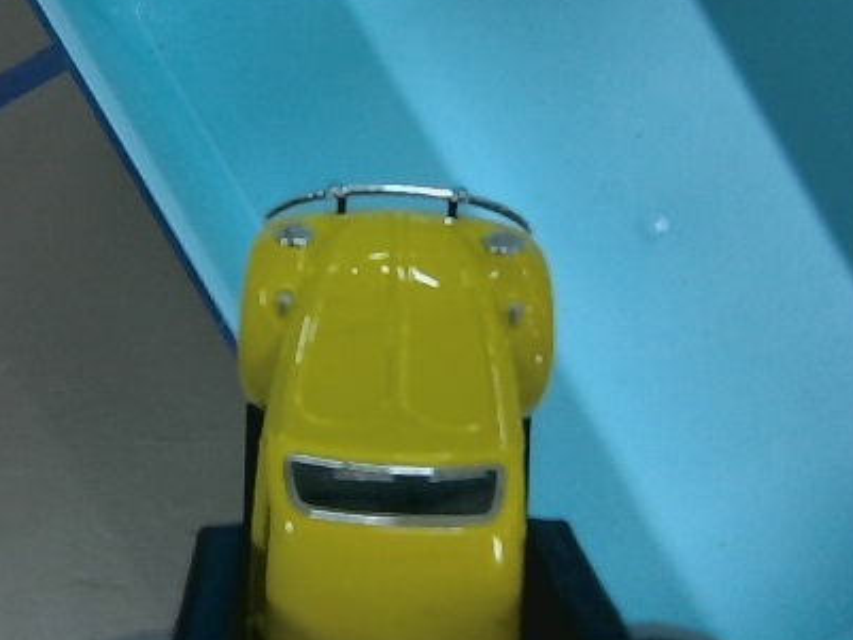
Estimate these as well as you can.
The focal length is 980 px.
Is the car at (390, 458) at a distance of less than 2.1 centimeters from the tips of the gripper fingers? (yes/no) No
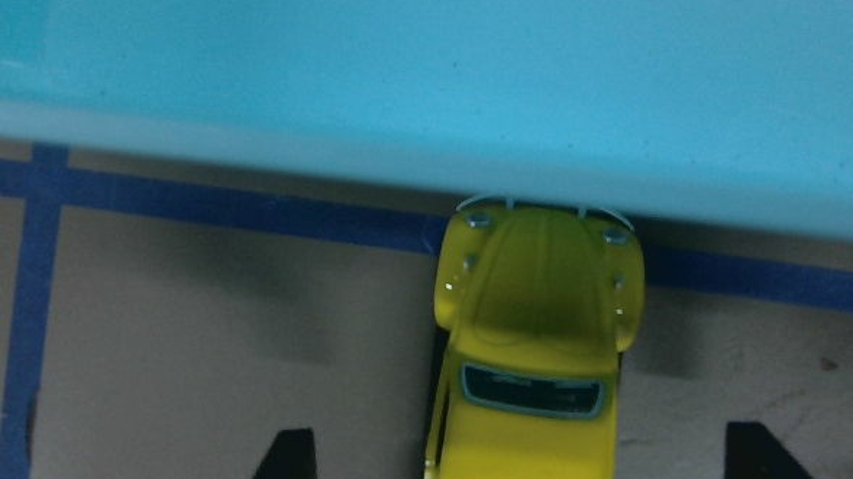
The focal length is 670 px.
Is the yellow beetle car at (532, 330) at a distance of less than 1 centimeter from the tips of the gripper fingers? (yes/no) No
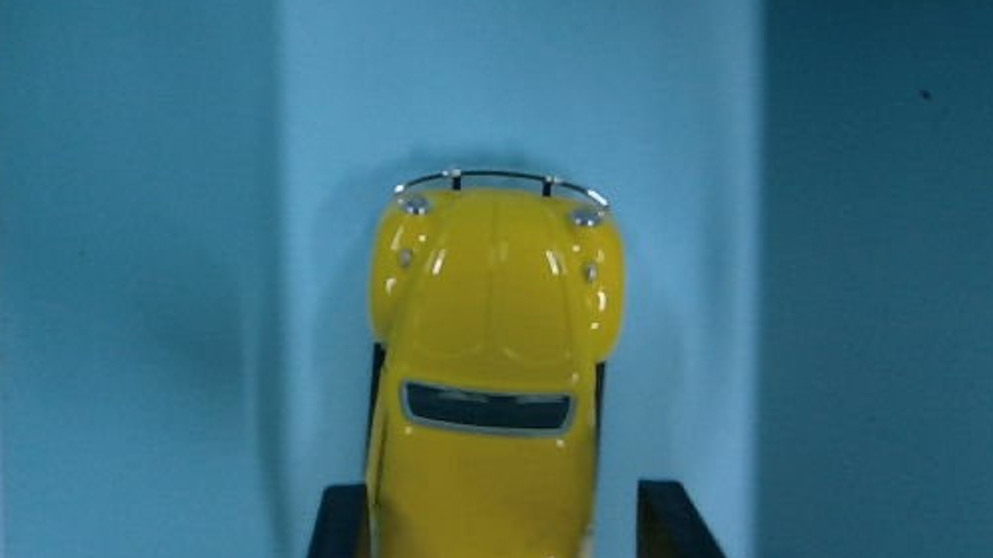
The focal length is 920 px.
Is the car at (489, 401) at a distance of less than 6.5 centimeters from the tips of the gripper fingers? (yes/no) Yes
